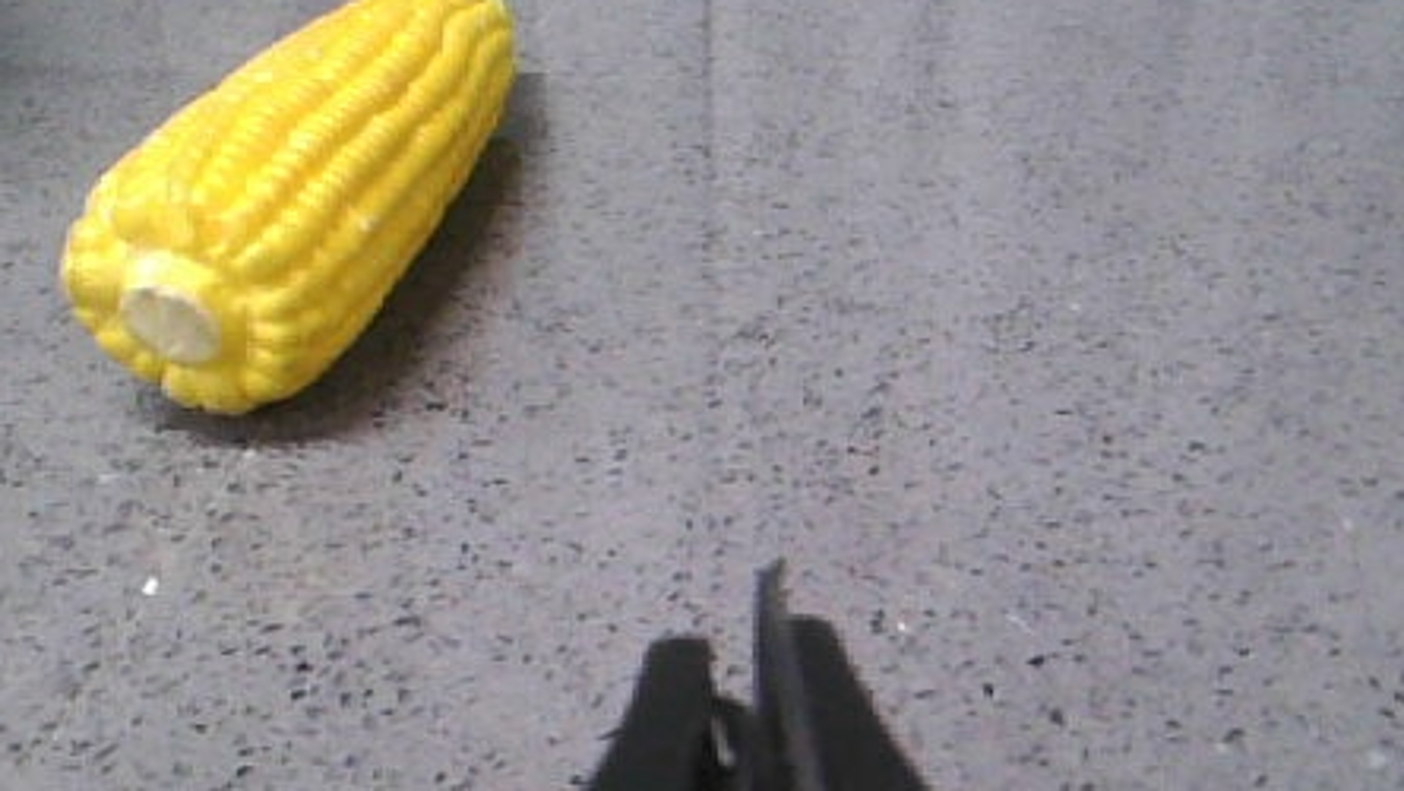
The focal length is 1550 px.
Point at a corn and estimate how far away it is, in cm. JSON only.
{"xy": [245, 242], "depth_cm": 25.9}
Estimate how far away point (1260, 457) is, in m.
0.272
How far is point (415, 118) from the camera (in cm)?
31.2
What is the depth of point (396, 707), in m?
0.220
